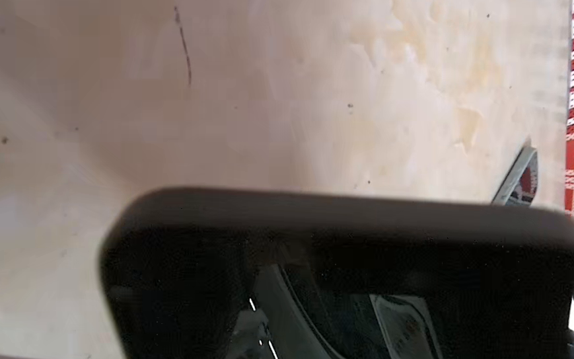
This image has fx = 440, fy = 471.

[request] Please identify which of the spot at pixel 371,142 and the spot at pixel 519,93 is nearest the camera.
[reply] The spot at pixel 371,142.
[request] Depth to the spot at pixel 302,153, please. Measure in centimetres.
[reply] 20.5 centimeters or so.
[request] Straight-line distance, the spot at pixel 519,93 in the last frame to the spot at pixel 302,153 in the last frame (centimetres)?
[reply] Roughly 27.1 centimeters.
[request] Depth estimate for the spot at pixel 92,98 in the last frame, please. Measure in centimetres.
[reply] That's 13.7 centimeters.
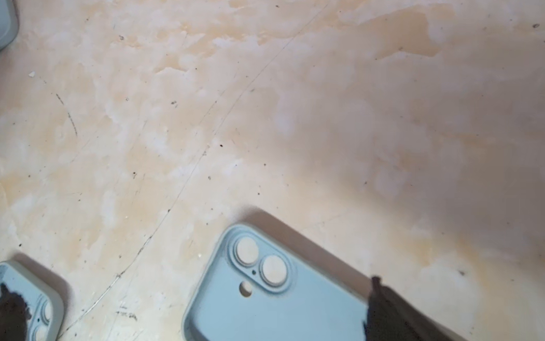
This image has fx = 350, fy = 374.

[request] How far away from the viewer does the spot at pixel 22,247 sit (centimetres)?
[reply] Its depth is about 24.9 centimeters.
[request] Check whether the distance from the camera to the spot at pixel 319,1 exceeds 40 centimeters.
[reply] no
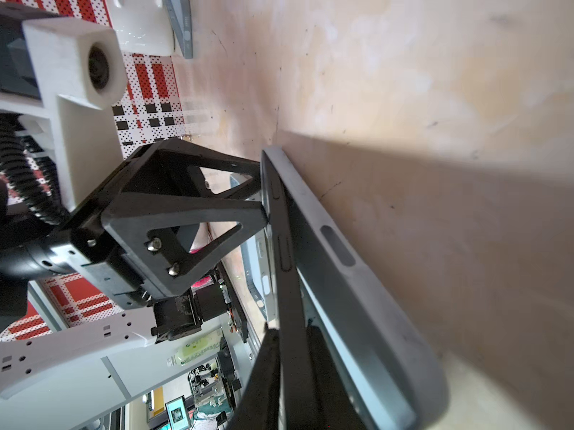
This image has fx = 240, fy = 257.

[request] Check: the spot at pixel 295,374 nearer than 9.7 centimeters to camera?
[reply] yes
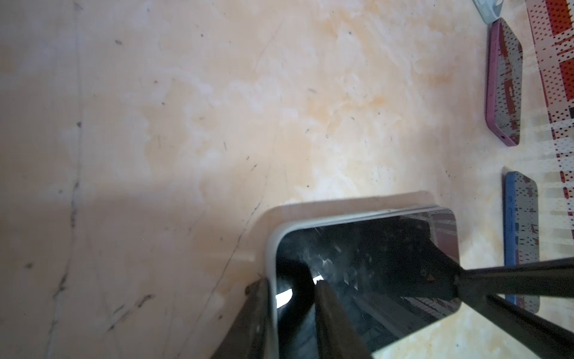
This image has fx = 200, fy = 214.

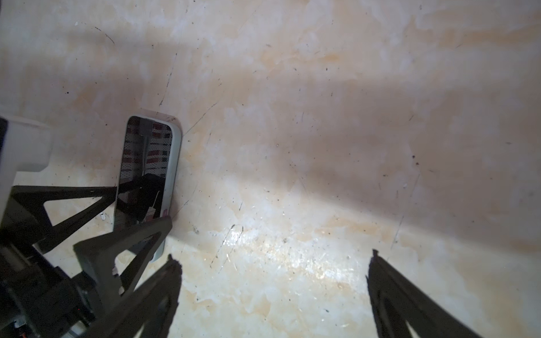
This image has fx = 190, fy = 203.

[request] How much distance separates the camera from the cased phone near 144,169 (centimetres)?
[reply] 22.5 centimeters or so.
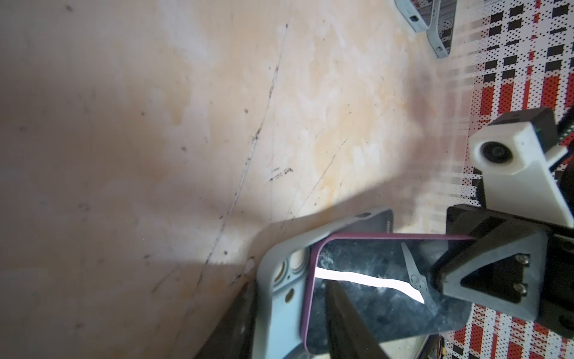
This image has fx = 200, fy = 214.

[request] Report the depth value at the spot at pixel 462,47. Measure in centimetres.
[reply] It's 37.1 centimeters away.
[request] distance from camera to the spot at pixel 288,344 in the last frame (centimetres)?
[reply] 11.2 centimeters.
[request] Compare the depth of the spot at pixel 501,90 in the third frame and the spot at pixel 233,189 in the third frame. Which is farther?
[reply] Looks like the spot at pixel 233,189 in the third frame.
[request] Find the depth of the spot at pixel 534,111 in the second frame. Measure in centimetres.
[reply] 19.5 centimeters, roughly.
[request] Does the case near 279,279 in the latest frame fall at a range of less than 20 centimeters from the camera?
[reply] yes
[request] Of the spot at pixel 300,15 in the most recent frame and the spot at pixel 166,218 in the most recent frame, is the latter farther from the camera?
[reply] no
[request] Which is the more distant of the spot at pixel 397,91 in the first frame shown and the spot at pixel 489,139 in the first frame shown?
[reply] The spot at pixel 489,139 in the first frame shown is the more distant one.
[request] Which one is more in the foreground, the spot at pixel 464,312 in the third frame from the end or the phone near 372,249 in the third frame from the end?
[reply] The phone near 372,249 in the third frame from the end sits closer.
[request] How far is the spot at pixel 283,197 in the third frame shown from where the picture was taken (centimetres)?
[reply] It's 11.8 centimeters away.
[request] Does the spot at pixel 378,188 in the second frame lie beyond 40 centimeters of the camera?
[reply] no
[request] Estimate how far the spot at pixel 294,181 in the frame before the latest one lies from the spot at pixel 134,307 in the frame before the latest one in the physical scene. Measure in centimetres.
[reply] Looks like 12.8 centimeters.
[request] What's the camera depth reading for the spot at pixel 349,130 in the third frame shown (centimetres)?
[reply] 9.6 centimeters or so.
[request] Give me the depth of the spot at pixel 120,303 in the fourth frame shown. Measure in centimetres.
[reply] 7.5 centimeters from the camera.
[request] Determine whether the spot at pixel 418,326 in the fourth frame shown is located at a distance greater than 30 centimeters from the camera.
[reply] no
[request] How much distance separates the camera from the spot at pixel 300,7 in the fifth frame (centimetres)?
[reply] About 16.3 centimeters.
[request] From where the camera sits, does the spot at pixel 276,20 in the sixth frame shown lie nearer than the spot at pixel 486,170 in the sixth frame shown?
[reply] yes
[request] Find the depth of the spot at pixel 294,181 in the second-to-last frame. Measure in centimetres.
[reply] Estimated at 17.1 centimeters.
